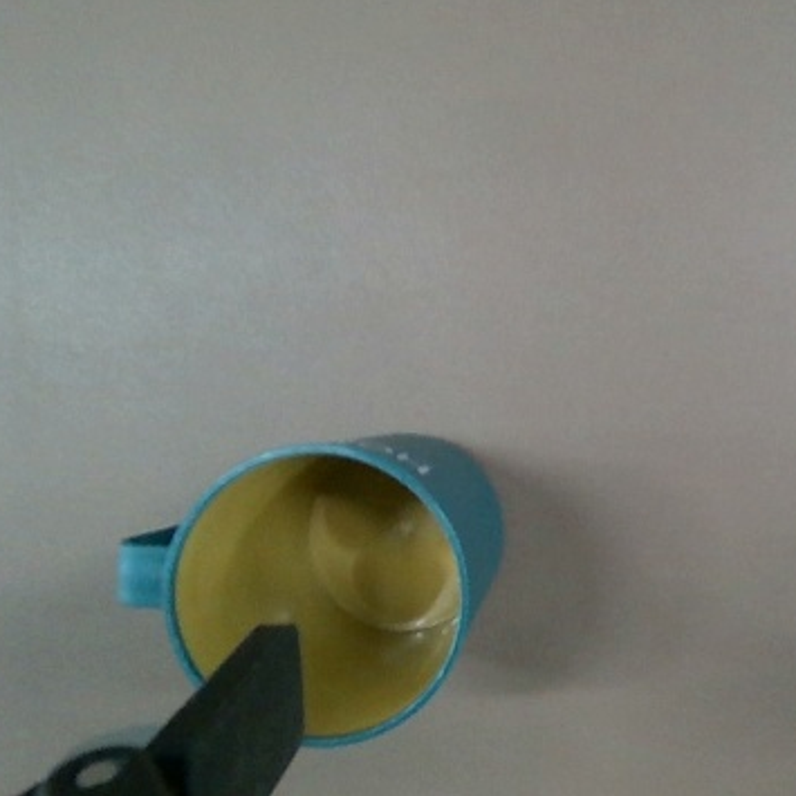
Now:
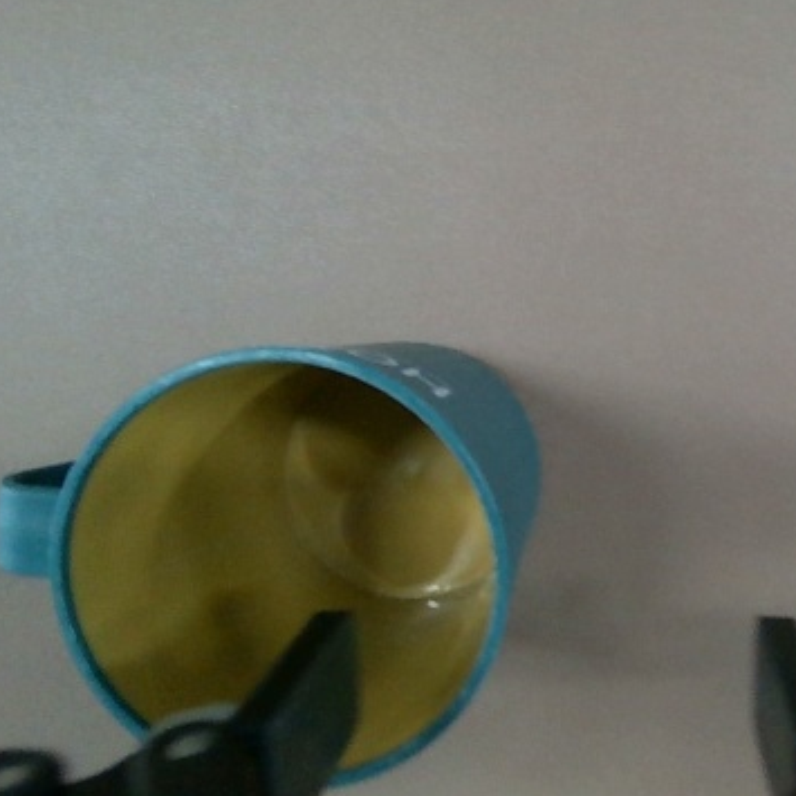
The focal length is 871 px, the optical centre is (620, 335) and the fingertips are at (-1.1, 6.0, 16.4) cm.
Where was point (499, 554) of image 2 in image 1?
[463, 592]
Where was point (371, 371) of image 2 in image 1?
[374, 457]
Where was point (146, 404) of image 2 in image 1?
[226, 489]
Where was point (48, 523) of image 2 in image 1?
[160, 568]
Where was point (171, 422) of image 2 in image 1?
[236, 501]
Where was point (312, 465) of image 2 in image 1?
[330, 531]
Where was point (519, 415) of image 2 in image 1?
[486, 487]
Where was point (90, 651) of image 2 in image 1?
[193, 662]
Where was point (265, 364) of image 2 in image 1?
[296, 456]
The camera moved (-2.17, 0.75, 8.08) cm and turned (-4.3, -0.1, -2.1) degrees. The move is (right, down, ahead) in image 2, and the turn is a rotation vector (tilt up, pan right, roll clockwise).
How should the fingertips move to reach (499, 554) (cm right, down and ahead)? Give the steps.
In image 1: (463, 592)
Lens distortion: small
Corrected for the turn = (463, 592) rotated by (4.3, 0.1, 2.1) degrees = (460, 517)
Disparity in x = 460 - 499 = -39 px
Pixels from centre = 460 - 620 = -160 px
Depth = (focal length · move right - pixels from centre · move ahead) / disparity = (871 · (-2.17) - (-160) · 8.08) / (-39) = (-1890.07 - (-1292.8)) / (-39) = -597.27 / (-39) = 15.3 cm
Right of the camera = (x - centre x) · depth / focal length = (499 - 620) · 15.3 / 871 = -2.1 cm
Down from the camera = (y - centre y) · depth / focal length = (554 - 335) · 15.3 / 871 = 3.8 cm
From the fingertips = (right, down, depth) - fingertips = (-2.1, 3.8, 15.3) - (-1.1, 6.0, 16.4) = (-1.0, -2.2, -1.1) cm
Between the fingers? no
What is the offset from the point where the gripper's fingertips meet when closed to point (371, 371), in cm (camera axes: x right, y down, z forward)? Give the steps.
In image 1: (374, 457)
Lens distortion: small, but there's too little parallax to triangulate reliably
Depth by eye ≈ 16.3 cm
Right of the camera = (x - centre x) · depth / focal length = (371 - 620) · 16.3 / 871 = -4.7 cm
Down from the camera = (y - centre y) · depth / focal length = (371 - 335) · 16.3 / 871 = 0.7 cm
From the fingertips = (right, down, depth) - fingertips = (-4.7, 0.7, 16.3) - (-1.1, 6.0, 16.4) = (-3.6, -5.3, -0.1) cm
Between the fingers? no
